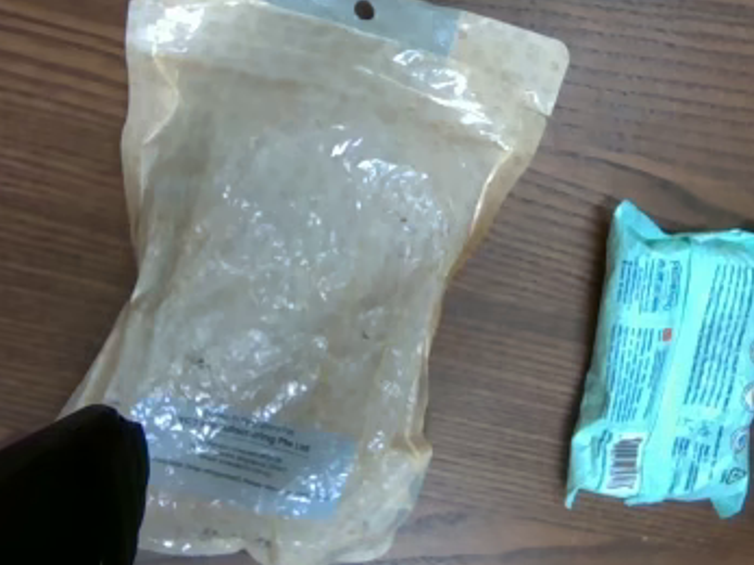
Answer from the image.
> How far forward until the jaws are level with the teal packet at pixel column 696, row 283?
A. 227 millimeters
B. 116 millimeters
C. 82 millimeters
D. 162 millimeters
D.
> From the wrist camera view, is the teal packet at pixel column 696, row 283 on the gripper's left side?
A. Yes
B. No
B.
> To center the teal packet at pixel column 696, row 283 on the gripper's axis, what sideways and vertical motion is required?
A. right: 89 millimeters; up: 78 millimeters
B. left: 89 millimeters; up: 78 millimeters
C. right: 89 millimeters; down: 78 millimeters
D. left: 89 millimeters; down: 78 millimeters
C.
